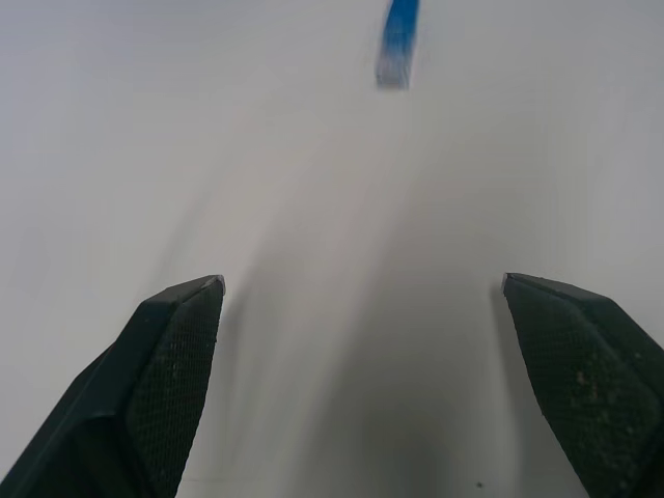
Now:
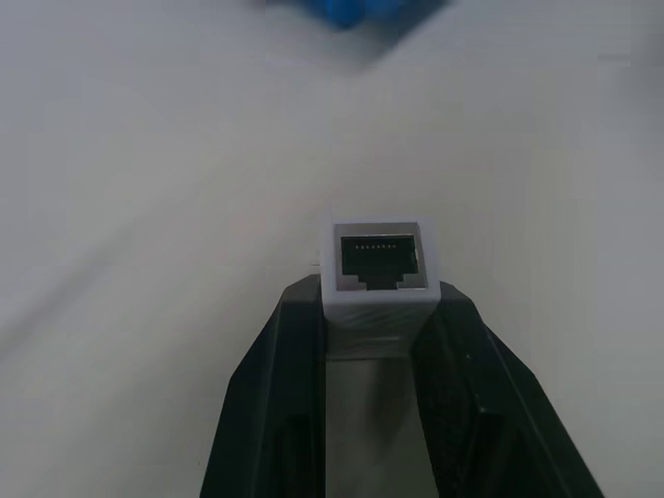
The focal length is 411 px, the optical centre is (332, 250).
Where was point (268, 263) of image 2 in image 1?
[212, 93]
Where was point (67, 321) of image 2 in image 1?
[103, 174]
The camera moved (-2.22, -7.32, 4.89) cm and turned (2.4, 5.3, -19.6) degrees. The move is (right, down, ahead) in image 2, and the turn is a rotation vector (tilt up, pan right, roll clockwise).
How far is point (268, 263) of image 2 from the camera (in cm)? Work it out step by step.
Match in image 1: (212, 93)
Lens distortion: small
With the camera's turn undone = (212, 93) rotated by (-2.4, -5.3, 19.6) degrees = (231, 71)
Shift in y = 71 - 263 = -192 px
Pixels from centre = 71 - 250 = -179 px
Depth = (focal length * move down - pixels from centre * move ahead) / shift = (411 * (-7.32) - (-179) * 4.89) / (-192) = (-3008.52 - (-875.31)) / (-192) = -2133.21 / (-192) = 11.1 cm
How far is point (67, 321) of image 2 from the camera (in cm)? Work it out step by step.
Match in image 1: (103, 174)
Lens distortion: small
With the camera's turn undone = (103, 174) rotated by (-2.4, -5.3, 19.6) degrees = (93, 106)
Shift in y = 106 - 321 = -215 px
Pixels from centre = 106 - 250 = -144 px
Depth = (focal length * move down - pixels from centre * move ahead) / shift = (411 * (-7.32) - (-144) * 4.89) / (-215) = (-3008.52 - (-704.16)) / (-215) = -2304.36 / (-215) = 10.7 cm
